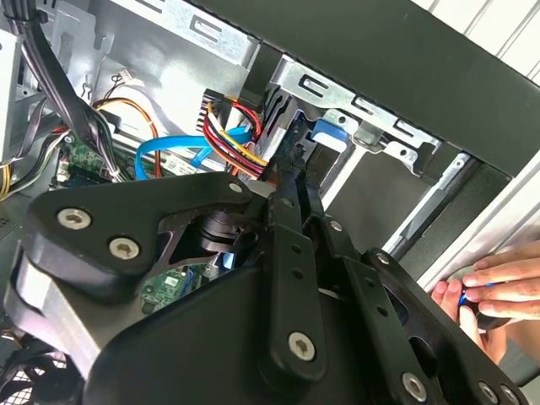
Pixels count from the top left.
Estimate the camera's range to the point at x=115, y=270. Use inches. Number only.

2.5

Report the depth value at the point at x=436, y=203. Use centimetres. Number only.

16.4

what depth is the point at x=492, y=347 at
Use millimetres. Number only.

424

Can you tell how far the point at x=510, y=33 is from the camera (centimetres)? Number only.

28.4

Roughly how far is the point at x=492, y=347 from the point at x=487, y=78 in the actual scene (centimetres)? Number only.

42.6

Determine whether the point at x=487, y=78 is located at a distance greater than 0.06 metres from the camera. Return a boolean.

True

